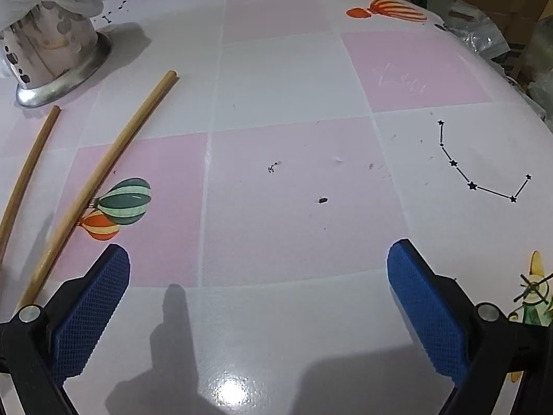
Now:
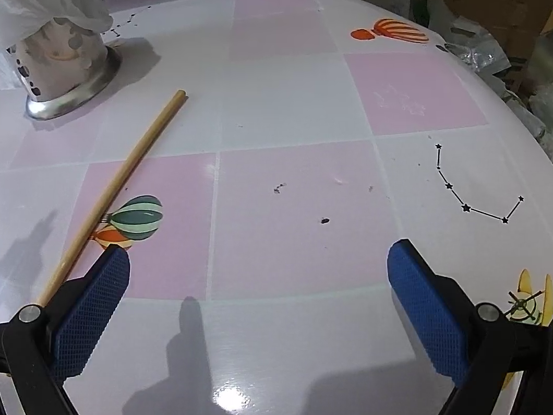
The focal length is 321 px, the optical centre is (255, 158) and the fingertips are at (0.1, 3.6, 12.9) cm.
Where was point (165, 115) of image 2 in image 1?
[155, 96]
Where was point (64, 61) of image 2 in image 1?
[56, 50]
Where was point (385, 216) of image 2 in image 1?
[386, 195]
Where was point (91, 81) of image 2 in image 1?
[80, 66]
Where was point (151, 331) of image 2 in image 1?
[134, 320]
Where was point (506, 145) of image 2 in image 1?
[512, 123]
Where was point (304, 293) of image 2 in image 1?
[300, 277]
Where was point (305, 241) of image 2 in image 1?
[302, 222]
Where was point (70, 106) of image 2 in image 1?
[60, 93]
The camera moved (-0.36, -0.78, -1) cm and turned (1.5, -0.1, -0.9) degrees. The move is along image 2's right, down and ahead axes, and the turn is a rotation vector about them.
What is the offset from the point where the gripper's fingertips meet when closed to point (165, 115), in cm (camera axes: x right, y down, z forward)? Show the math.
In image 1: (155, 96)
Lens distortion: too large to triangulate
Depth by eye ≈ 23.0 cm
Right of the camera ≈ -6.7 cm
Down from the camera ≈ -3.2 cm
From the fingertips = (right, down, depth) - fingertips = (-6.7, -3.2, 23.0) - (0.1, 3.6, 12.9) = (-6.8, -6.8, 10.1) cm
Between the fingers? no
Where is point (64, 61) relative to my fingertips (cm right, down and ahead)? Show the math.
In image 1: (56, 50)
Lens distortion: too large to triangulate
Depth by eye ≈ 24.4 cm
Right of the camera ≈ -17.2 cm
Down from the camera ≈ -8.7 cm
From the fingertips = (right, down, depth) - fingertips = (-17.2, -8.7, 24.4) - (0.1, 3.6, 12.9) = (-17.3, -12.3, 11.5) cm
Between the fingers? no
